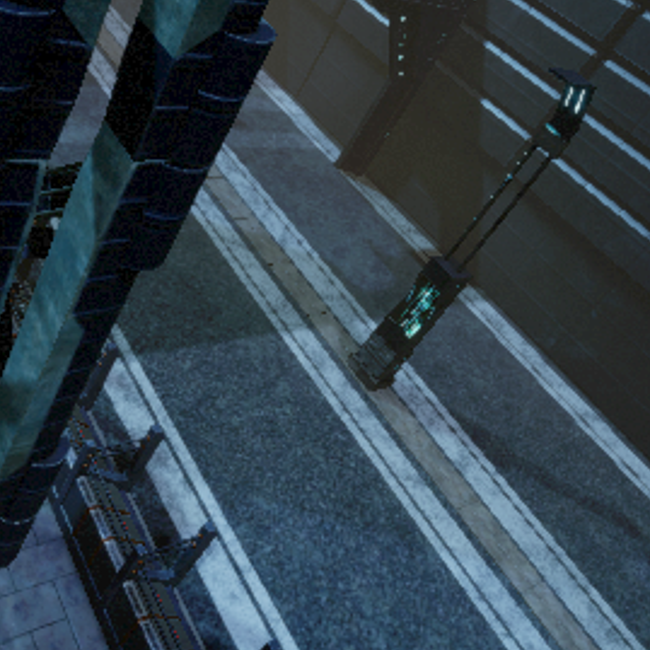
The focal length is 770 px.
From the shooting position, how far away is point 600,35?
1464 cm

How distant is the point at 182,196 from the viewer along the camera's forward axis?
11.4 feet

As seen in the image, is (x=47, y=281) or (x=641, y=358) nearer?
(x=47, y=281)

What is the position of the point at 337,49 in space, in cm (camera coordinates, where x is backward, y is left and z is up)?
(-1888, -23, 684)

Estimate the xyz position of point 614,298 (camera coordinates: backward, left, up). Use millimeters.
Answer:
(-15512, -4969, 627)

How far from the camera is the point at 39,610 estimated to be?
25.7ft

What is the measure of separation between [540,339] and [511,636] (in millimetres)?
6892

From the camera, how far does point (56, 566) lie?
27.0ft

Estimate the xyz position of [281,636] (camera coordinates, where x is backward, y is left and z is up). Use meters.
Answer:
(-9.21, 0.60, -3.39)

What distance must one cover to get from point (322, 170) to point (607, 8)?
6350 mm

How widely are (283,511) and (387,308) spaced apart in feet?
18.4

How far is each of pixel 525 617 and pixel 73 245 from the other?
9568 millimetres

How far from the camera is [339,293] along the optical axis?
1461cm

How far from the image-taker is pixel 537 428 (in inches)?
577

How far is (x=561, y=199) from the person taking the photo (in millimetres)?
15611

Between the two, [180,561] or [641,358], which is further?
[641,358]

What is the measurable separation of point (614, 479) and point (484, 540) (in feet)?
12.3

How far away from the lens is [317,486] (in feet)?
36.2

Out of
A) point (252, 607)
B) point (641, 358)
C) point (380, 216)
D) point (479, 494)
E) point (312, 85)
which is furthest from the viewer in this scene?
point (312, 85)

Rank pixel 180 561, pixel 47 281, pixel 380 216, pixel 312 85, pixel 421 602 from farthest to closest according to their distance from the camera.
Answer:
pixel 312 85
pixel 380 216
pixel 421 602
pixel 180 561
pixel 47 281

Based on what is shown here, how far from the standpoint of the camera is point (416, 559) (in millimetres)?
11086

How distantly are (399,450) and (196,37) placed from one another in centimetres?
1014

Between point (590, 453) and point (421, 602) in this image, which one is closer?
point (421, 602)
